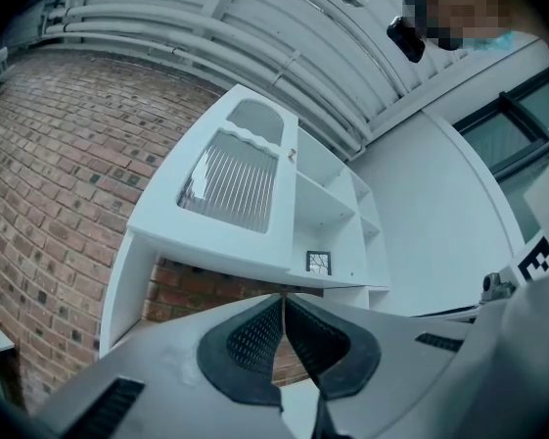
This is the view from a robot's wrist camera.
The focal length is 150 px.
- Give me the range from the camera to the cabinet door at pixel (239, 172).
- roughly 12.5in
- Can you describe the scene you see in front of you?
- A white cabinet with a ribbed, see-through panel in its door and open shelves beside it stands by a brick wall. White pipes run along the corrugated ceiling, and there is a dark-framed window on the right. My two dark gripper fingers are in the foreground, and part of a person is visible at the top right.
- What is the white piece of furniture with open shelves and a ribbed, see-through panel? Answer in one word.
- Cabinet
- Who's closer to the camera, the surface at (329, 178) or the surface at (294, 138)?
- the surface at (294, 138)
- Which of the surface at (288, 233) and the surface at (361, 105) is at the greater distance from the camera?
- the surface at (361, 105)
